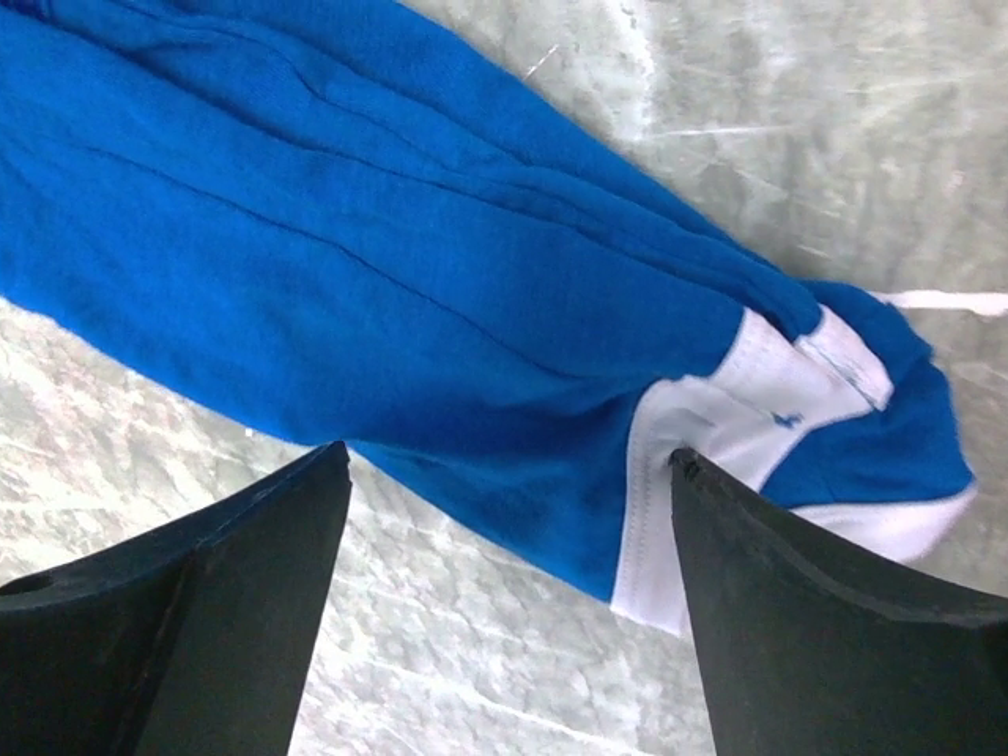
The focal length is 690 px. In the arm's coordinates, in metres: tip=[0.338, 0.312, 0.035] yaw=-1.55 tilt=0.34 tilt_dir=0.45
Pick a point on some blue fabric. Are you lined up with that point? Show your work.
Blue fabric: pixel (284, 197)
Where the gripper would land: (507, 450)
Offset right in the picture ≈ -0.045 m
Offset up in the picture ≈ 0.053 m
Picture right, in the arm's axes = (cos(yaw), sin(yaw)) = (cos(-1.55), sin(-1.55)) = (0.021, -1.000)
Picture up, in the arm's axes = (-sin(yaw), cos(yaw)) = (1.000, 0.021)
Move = offset right × picture right + offset up × picture up = -0.045 × (0.021, -1.000) + 0.053 × (1.000, 0.021) = (0.052, 0.046) m
Target = tip + move = (0.338, 0.312) + (0.052, 0.046) = (0.390, 0.358) m
Length of the move = √(0.052² + 0.046²) = 0.069 m
Lined up (within 0.02 m)? 0.069 ≥ 0.02, so no
